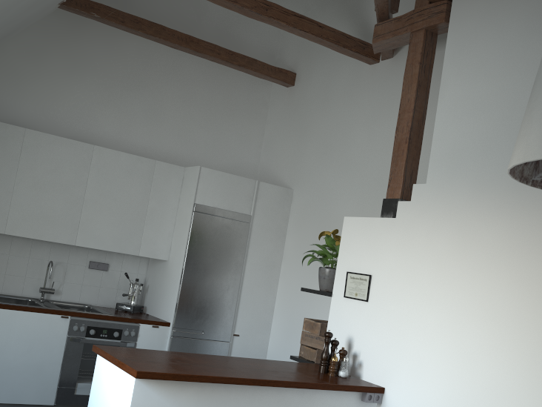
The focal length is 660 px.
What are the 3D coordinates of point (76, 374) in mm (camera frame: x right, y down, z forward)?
(-1619, 1418, 5412)

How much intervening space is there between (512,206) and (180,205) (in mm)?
3362

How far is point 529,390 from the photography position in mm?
3323

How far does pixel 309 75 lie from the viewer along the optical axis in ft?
22.2

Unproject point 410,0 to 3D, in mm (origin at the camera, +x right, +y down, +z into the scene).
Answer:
(1192, -1735, 5669)

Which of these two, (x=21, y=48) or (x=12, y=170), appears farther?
(x=21, y=48)

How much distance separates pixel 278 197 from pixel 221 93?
53.5 inches

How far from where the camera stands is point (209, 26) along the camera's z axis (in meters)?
6.92

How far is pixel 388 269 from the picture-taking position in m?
4.33

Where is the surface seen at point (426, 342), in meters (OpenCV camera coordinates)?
(0.92, 0.83, 3.94)

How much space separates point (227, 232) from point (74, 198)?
4.68 feet

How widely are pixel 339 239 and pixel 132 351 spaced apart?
6.38 ft

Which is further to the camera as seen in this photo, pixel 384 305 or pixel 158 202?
pixel 158 202

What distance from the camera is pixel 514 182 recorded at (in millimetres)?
3645

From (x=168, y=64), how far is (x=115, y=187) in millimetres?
1530

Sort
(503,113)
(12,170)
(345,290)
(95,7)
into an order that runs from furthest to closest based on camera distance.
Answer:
(95,7) > (12,170) > (345,290) > (503,113)

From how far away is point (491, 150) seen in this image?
3819 mm

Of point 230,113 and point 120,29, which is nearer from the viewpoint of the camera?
point 120,29

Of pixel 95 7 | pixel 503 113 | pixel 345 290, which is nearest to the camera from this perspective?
pixel 503 113

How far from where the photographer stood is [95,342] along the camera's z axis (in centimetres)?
546

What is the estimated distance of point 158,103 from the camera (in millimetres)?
6612

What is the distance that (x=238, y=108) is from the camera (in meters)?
7.11

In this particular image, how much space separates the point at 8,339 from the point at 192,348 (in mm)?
1611
